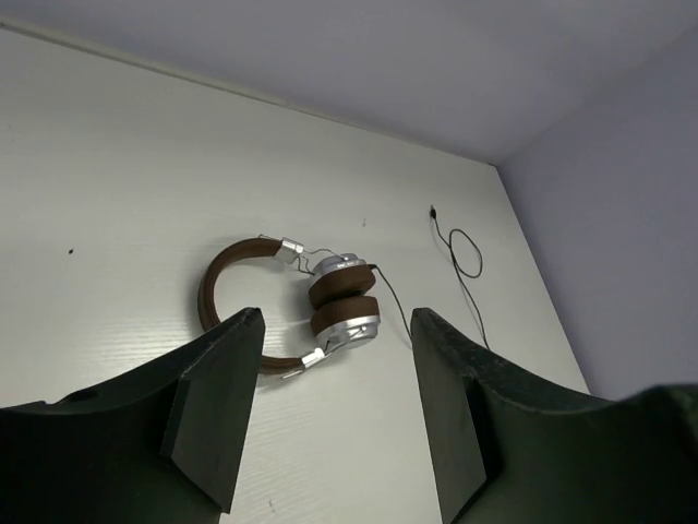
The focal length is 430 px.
For this image, is the camera closer to the spot at pixel (646, 92) or not, when compared with the spot at pixel (428, 456)?
Answer:
No.
Please report the distance between the lens and the spot at pixel (665, 166). [m]
Answer:
The spot at pixel (665, 166) sits about 0.731 meters away.
which is deeper the spot at pixel (159, 201) or the spot at pixel (344, 199)
Answer:
The spot at pixel (344, 199) is the farther one.
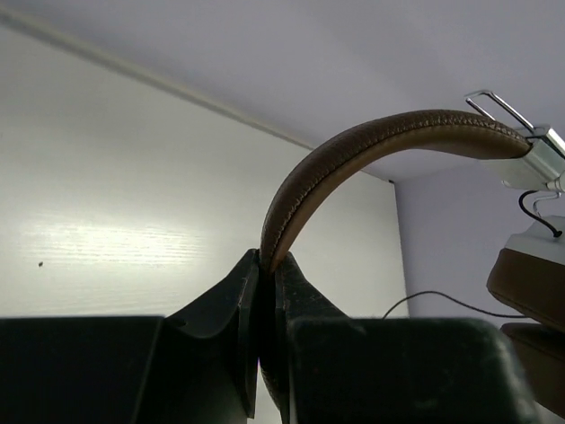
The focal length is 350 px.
For this image, is the camera closer to the spot at pixel (363, 222) or not, when compared with the spot at pixel (321, 117)?
Answer:
No.
Please report the distance between the lens and the spot at pixel (66, 160). [m]
Answer:
The spot at pixel (66, 160) sits about 0.404 meters away.
which is deeper the spot at pixel (499, 160) or the spot at pixel (510, 59)
Answer:
The spot at pixel (510, 59) is the farther one.
